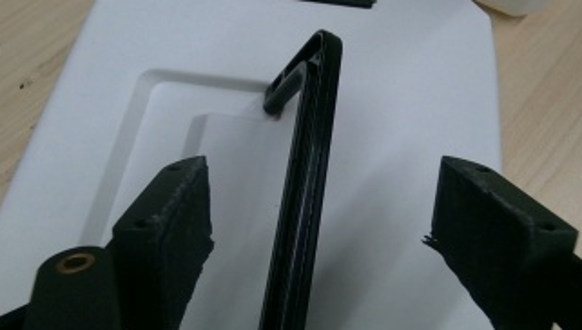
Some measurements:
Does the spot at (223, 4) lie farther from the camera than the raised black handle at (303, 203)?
Yes.
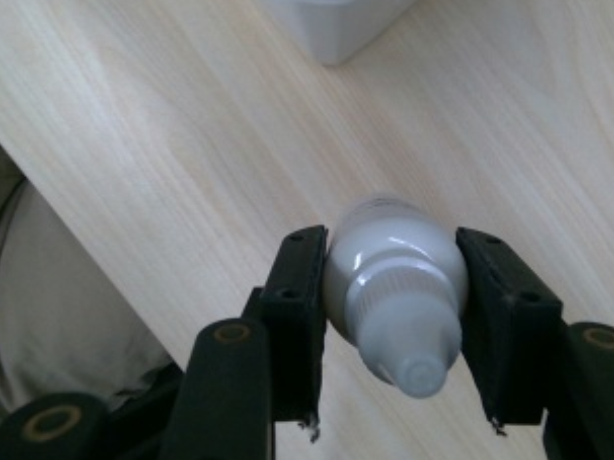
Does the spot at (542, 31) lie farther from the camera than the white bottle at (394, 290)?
Yes.
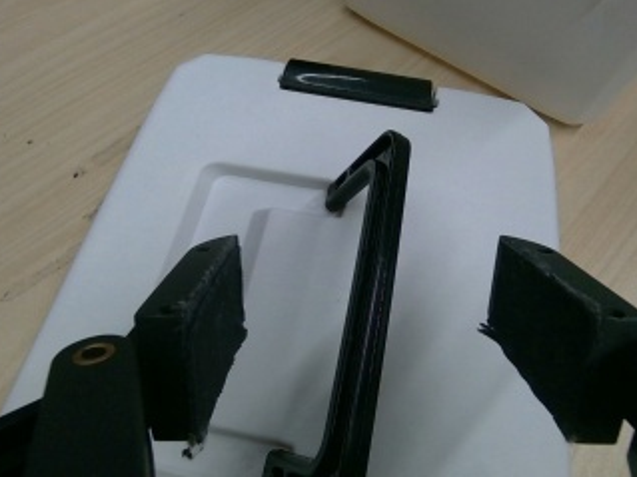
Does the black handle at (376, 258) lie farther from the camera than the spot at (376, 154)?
No.
